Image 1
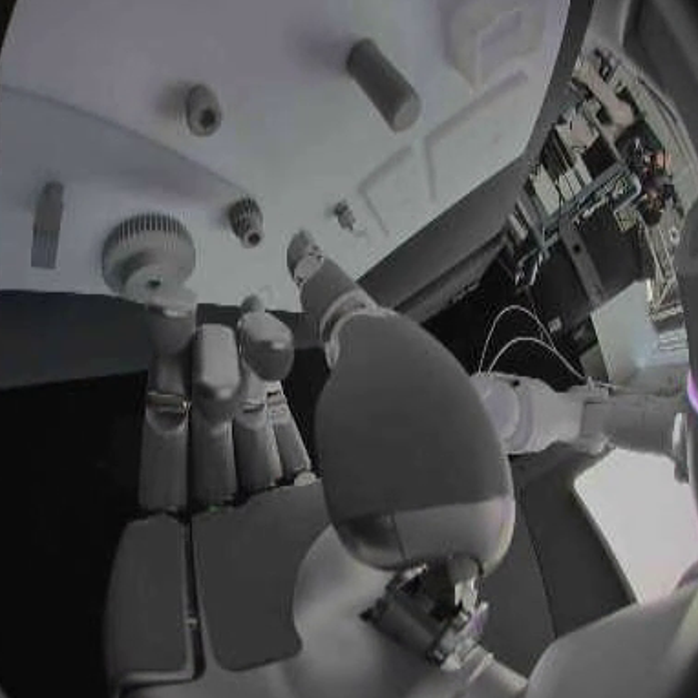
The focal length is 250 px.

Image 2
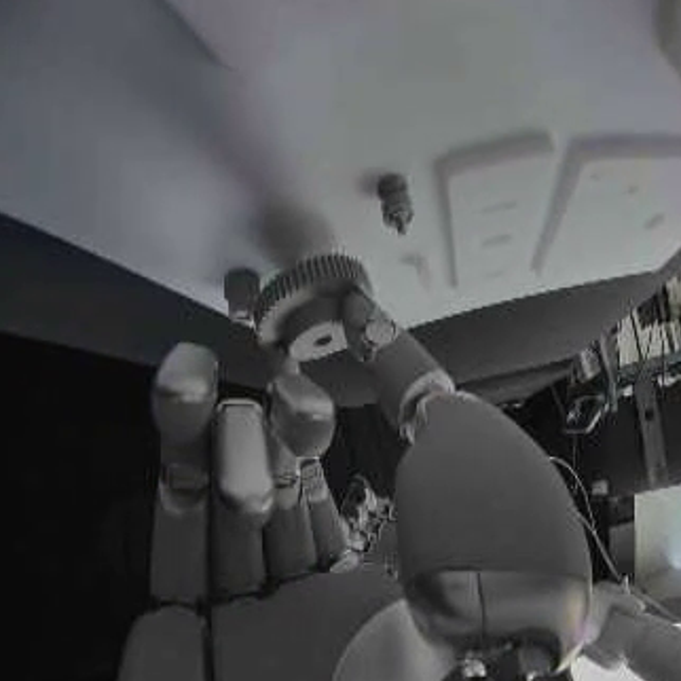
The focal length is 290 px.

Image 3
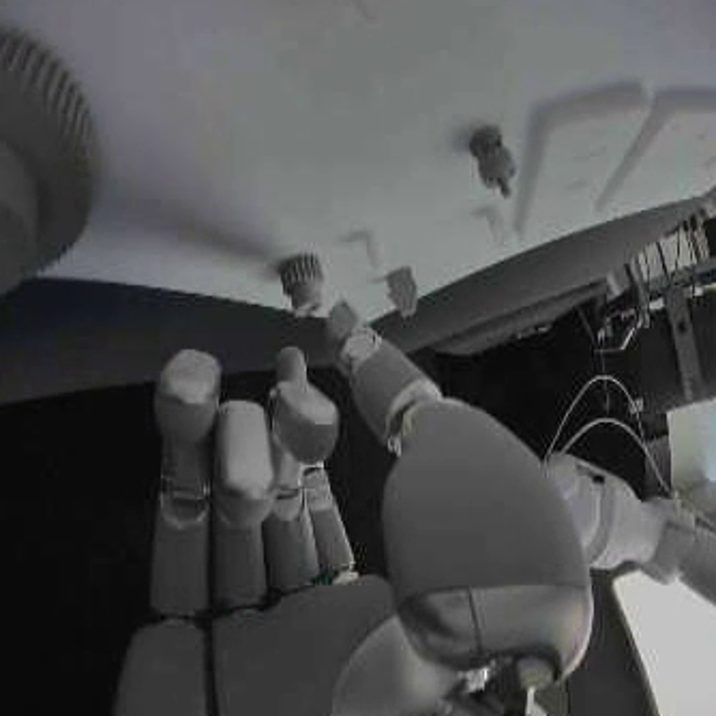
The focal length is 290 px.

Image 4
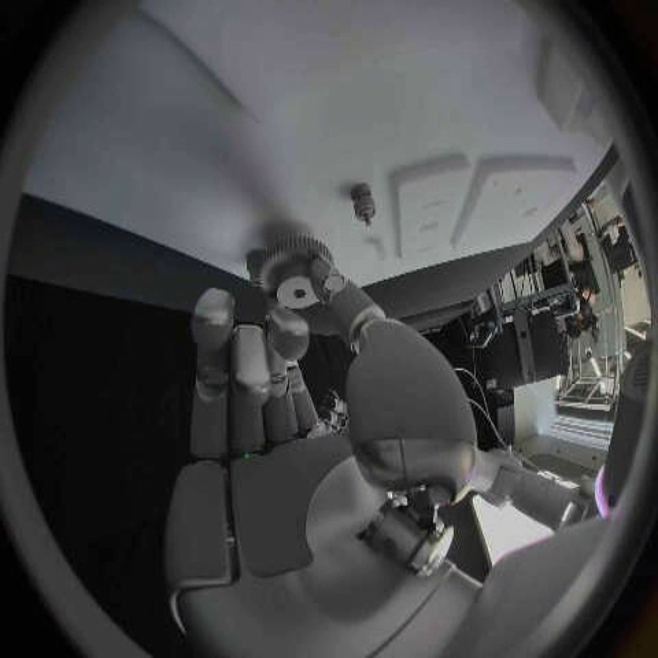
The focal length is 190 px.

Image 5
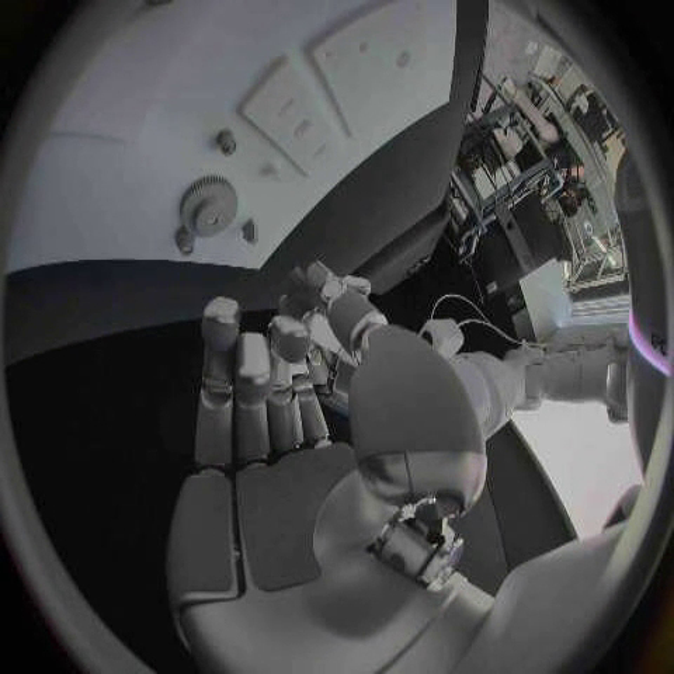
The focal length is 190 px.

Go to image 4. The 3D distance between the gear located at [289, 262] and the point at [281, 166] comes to 2.0 inches.
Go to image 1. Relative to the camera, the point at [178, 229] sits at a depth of 4.5 inches.
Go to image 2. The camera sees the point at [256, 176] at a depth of 4.4 inches.
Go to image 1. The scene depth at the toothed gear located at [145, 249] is 4.0 inches.
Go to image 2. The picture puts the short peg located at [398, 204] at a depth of 4.6 inches.
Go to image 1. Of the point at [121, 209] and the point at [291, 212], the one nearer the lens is the point at [121, 209].
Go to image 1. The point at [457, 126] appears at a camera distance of 6.6 inches.
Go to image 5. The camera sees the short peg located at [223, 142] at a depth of 4.1 inches.
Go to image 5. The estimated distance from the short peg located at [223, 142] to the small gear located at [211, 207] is 2.1 inches.
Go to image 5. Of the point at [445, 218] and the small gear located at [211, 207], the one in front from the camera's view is the small gear located at [211, 207].
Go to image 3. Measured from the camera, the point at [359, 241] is 5.9 inches away.
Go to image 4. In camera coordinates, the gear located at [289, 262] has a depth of 4.8 inches.
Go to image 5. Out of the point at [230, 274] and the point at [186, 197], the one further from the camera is the point at [230, 274].
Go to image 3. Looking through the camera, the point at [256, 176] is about 3.4 inches away.
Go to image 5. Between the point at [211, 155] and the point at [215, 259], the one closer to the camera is the point at [211, 155].
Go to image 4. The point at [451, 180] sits 3.5 inches from the camera.
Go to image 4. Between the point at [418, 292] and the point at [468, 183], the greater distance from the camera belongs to the point at [418, 292].
